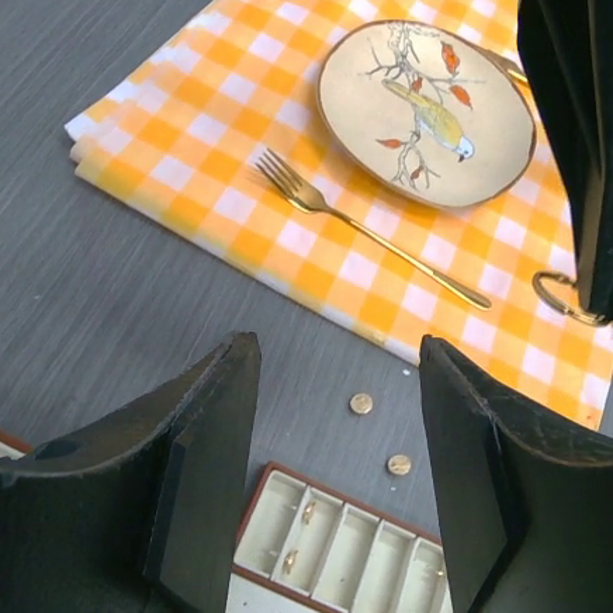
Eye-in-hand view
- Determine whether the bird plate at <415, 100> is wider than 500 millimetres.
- nope
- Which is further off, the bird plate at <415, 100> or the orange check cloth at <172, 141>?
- the bird plate
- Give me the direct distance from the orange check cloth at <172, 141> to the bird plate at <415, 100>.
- about 21.5 centimetres
